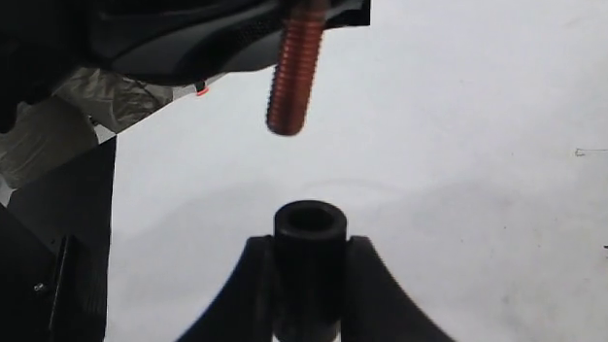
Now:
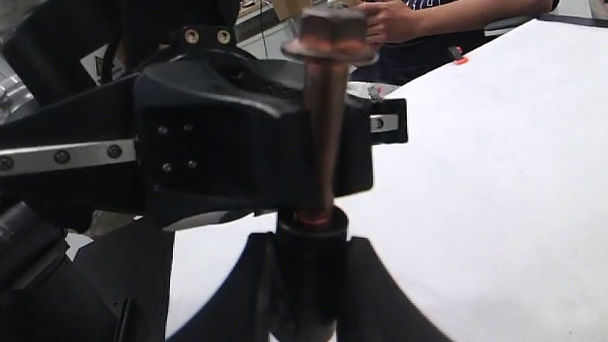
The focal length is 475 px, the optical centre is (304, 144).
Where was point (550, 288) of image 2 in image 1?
[487, 188]
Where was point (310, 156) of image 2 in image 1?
moved
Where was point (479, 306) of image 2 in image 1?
[419, 211]
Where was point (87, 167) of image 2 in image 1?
moved
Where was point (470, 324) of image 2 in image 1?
[411, 227]
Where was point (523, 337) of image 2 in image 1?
[460, 235]
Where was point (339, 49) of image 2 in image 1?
moved
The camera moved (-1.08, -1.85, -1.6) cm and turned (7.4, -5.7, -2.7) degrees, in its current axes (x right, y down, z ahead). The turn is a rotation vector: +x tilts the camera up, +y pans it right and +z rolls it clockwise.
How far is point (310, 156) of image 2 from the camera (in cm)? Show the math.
Match in image 1: it moved, so can't triangulate
Depth by eye ≈ 10.3 cm
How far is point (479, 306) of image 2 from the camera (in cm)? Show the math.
Match in image 1: (419, 211)
Lens distortion: small
Corrected for the turn = (419, 211) rotated by (-7.4, 5.7, 2.7) degrees = (470, 285)
Disparity in y = 285 - 306 = -21 px
Pixels from centre = 285 - 144 = 141 px
Depth = (focal length · move down - pixels from centre · move ahead) / disparity = (475 · (-1.85) - 141 · (-1.6)) / (-21) = (-878.75 - (-225.6)) / (-21) = -653.15 / (-21) = 31.1 cm
